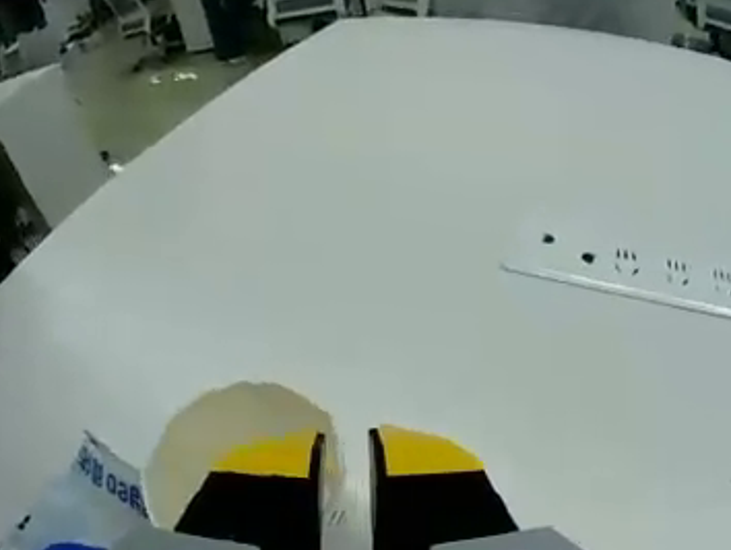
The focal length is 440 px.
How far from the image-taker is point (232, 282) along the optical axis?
0.31 m

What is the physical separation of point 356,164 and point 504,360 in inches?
9.31

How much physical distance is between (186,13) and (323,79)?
360.1 centimetres

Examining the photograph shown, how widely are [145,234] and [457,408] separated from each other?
0.31 meters

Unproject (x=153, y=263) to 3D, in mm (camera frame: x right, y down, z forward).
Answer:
(-178, -7, 338)

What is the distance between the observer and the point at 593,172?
1.114 ft

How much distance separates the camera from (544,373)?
0.745ft

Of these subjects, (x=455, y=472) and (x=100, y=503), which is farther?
(x=100, y=503)

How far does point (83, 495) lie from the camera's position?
0.613ft

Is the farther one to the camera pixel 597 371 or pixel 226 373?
pixel 226 373

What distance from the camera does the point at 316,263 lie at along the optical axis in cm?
31.2

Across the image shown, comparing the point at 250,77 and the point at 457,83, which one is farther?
the point at 250,77

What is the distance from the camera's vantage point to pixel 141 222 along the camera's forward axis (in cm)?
38.4

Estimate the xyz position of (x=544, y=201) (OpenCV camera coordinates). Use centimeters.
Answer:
(14.3, -5.6, 32.3)

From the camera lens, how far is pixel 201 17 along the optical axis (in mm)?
3155

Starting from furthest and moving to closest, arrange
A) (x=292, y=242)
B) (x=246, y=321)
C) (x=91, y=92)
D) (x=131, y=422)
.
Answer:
(x=91, y=92) → (x=292, y=242) → (x=246, y=321) → (x=131, y=422)

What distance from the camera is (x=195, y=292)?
308 mm

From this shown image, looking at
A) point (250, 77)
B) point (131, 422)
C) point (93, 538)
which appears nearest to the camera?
point (93, 538)

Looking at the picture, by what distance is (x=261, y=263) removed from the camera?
1.050 feet

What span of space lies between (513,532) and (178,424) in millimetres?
130

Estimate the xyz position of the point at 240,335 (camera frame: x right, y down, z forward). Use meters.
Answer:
(-0.081, 0.041, 0.275)

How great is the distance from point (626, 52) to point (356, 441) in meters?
0.67

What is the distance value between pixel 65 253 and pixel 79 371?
170 millimetres
